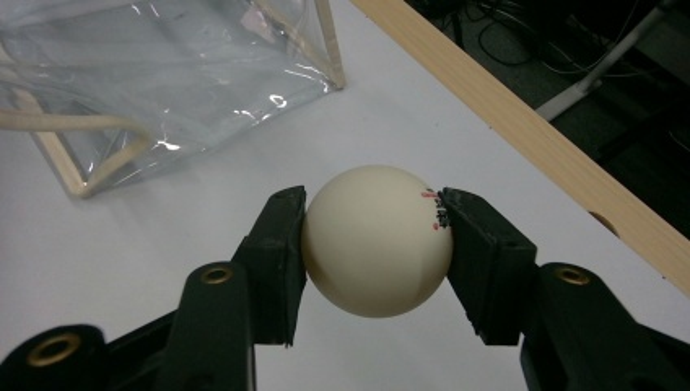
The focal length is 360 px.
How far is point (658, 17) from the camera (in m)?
1.160
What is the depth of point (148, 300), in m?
0.231
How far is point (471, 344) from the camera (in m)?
0.253
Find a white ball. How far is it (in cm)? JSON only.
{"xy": [376, 240], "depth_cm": 8.0}
